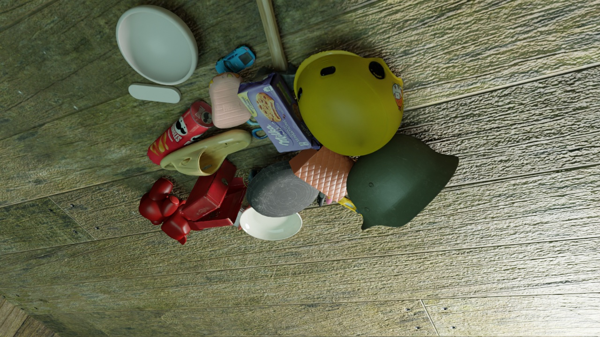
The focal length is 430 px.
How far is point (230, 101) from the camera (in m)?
0.932
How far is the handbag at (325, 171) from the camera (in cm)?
103.2
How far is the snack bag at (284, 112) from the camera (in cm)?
92.2
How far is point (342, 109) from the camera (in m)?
0.791
